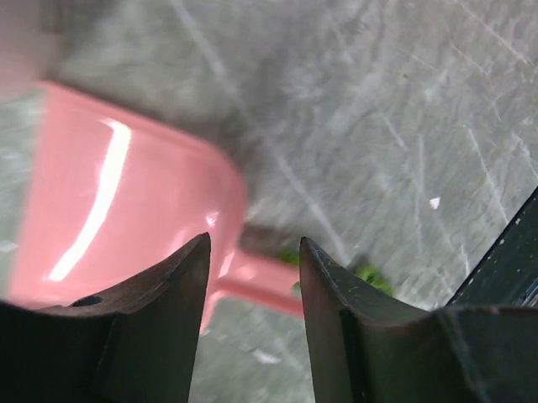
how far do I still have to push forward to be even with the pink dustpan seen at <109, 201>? 0.048 m.
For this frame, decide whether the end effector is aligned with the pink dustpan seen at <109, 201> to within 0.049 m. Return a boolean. False
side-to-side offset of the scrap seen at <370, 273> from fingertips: 0.082 m right.
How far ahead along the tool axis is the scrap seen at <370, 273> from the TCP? 0.036 m.
